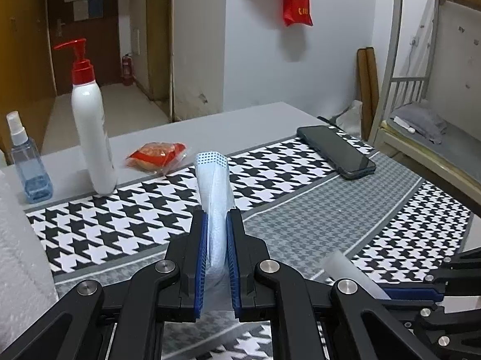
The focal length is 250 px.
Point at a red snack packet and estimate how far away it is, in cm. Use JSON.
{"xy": [157, 155], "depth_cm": 36.5}
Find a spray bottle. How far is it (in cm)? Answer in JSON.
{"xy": [28, 162], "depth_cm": 26.9}
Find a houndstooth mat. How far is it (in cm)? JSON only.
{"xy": [317, 218], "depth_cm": 28.7}
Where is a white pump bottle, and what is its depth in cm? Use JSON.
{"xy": [91, 128], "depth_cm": 27.0}
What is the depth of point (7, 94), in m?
1.140
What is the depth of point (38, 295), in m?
0.121
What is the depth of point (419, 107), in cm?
132.3
